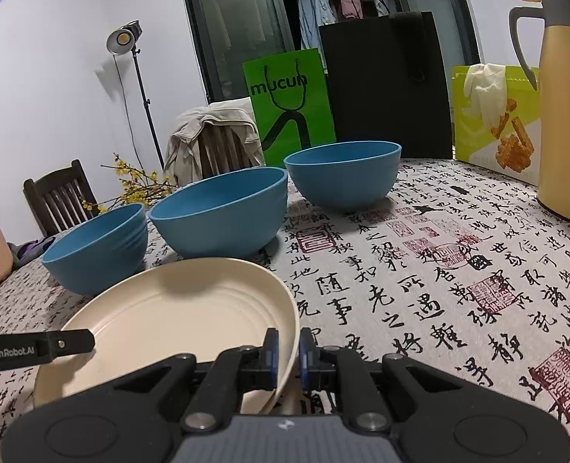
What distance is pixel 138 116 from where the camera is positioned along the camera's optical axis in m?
1.662

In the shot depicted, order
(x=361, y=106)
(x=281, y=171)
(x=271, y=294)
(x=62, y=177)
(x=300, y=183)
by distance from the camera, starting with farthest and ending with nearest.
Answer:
(x=62, y=177) > (x=361, y=106) > (x=300, y=183) > (x=281, y=171) > (x=271, y=294)

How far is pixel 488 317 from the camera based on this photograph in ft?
0.505

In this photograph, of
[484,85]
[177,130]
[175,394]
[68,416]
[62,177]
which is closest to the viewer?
[68,416]

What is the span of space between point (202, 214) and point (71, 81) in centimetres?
166.4

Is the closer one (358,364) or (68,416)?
(68,416)

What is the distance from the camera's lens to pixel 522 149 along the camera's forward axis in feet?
1.138

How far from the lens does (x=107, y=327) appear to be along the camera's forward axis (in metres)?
0.194

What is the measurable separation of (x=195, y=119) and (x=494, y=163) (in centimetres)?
123.4

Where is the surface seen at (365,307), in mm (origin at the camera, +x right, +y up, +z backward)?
(57, -53, -195)

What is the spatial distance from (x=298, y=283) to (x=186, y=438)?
19.8 centimetres

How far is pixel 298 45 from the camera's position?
2384mm

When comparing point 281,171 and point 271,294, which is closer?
point 271,294

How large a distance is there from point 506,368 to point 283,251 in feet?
0.755

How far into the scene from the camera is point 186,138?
4.149 ft

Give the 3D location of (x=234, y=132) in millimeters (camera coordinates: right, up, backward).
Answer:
(-239, 479, -1330)

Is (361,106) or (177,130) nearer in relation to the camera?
(361,106)

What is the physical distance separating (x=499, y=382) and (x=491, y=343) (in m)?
0.030

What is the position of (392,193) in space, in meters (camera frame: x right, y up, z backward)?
(0.152, 0.057, -0.396)

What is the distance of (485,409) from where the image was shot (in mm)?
45

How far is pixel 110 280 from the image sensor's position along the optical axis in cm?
27.2

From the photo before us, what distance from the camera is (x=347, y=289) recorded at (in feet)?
0.719

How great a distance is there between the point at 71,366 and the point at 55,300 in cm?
24.7
